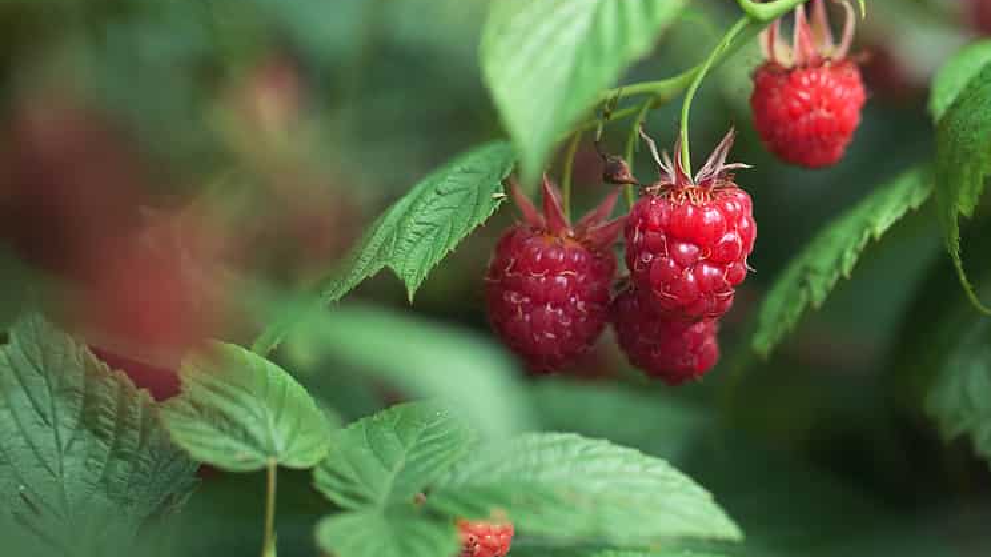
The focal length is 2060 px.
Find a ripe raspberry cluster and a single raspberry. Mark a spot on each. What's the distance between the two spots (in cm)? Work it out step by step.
Ripe raspberry cluster: pixel (657, 259), depth ≈ 27.2 cm
Single raspberry: pixel (552, 280), depth ≈ 28.8 cm
Difference in the image plane ≈ 1.5 cm
Depth difference = 28.8 - 27.2 = 1.6 cm
Straight-line distance = √(difference in the image plane² + depth difference²) = √(1.5² + 1.6²) = 2.2 cm
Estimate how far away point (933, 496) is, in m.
0.354
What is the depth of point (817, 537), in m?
0.326
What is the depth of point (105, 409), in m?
0.252
